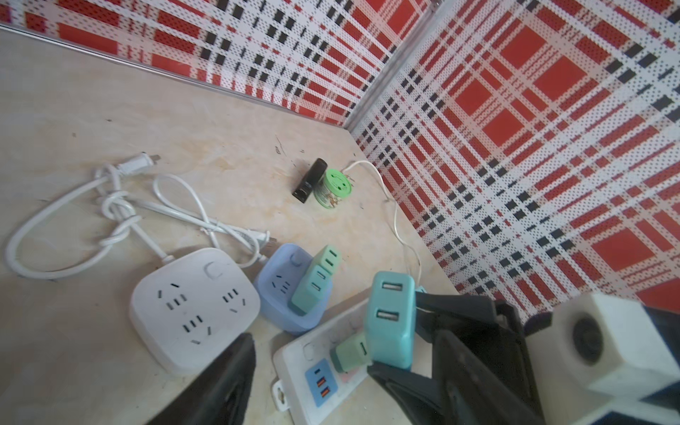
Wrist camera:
Is the white socket block at pixel (194, 305) at a distance of less than 40cm from the tips of the gripper fingers? (yes/no) -> yes
Which side would I find the lilac socket block at pixel (272, 269) on relative to my fingers, left or right? -> left
Question for the scene: gripper goes 30cm ahead in its facing direction — is the lilac socket block at pixel (272, 269) still beyond it? (yes/no) -> no
